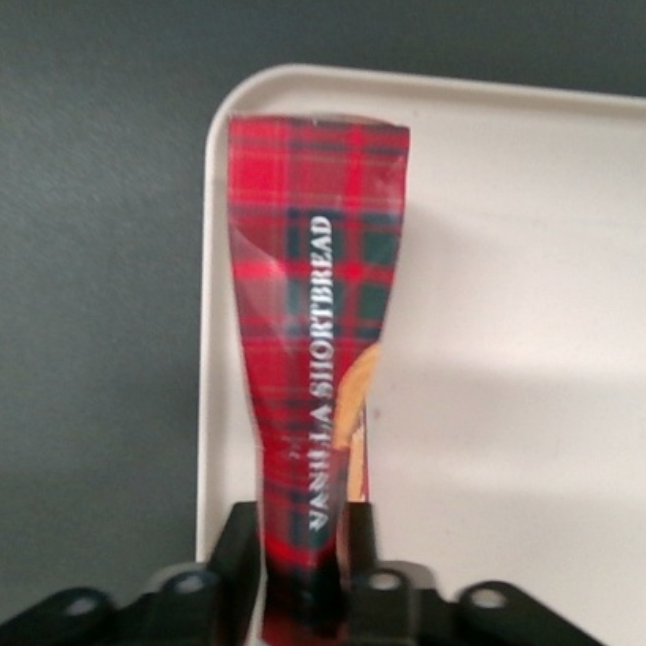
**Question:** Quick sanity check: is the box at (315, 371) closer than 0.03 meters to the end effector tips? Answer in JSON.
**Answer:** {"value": false}

